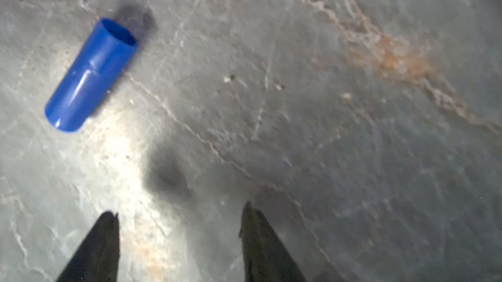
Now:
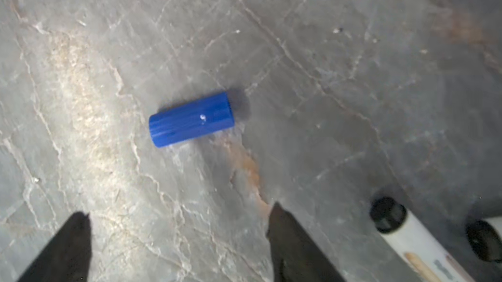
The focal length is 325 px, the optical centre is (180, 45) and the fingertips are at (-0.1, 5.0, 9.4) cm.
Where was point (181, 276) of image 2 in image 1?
out of view
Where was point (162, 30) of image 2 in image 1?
[24, 99]
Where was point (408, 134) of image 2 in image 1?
[339, 206]
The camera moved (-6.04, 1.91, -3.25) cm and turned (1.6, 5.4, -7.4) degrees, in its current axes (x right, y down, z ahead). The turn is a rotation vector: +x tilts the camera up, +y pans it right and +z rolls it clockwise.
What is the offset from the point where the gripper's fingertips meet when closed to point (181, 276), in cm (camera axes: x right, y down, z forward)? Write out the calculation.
Same point in image 1: out of view, so can't triangulate
Depth by eye ≈ 14.8 cm
Right of the camera ≈ 0.0 cm
Down from the camera ≈ 9.9 cm
From the fingertips = (right, down, depth) − fingertips = (0.0, 9.9, 14.8) − (-0.1, 5.0, 9.4) = (0.1, 4.9, 5.4) cm
Would the fingertips close on that exact spot? no
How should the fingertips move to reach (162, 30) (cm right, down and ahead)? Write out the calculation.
Same point in image 1: (24, 99)
Lens distortion: small
With the camera's turn undone = (24, 99) rotated by (-1.6, -5.4, 7.4) degrees = (-23, 88)
Disparity in x = -23 − 162 = -185 px
Pixels from centre = -23 − 180 = -203 px
Depth = (focal length × move right − pixels from centre × move ahead) ÷ disparity = (325 × (-6.04) − (-203) × (-3.25)) ÷ (-185) = (-1963 − 659.75) ÷ (-185) = -2622.75 ÷ (-185) = 14.2 cm
Right of the camera = (x − centre x) × depth ÷ focal length = (162 − 180) × 14.2 ÷ 325 = -0.8 cm
Down from the camera = (y − centre y) × depth ÷ focal length = (30 − 45) × 14.2 ÷ 325 = -0.7 cm
From the fingertips = (right, down, depth) − fingertips = (-0.8, -0.7, 14.2) − (-0.1, 5.0, 9.4) = (-0.7, -5.7, 4.8) cm
Would the fingertips close on that exact spot? no
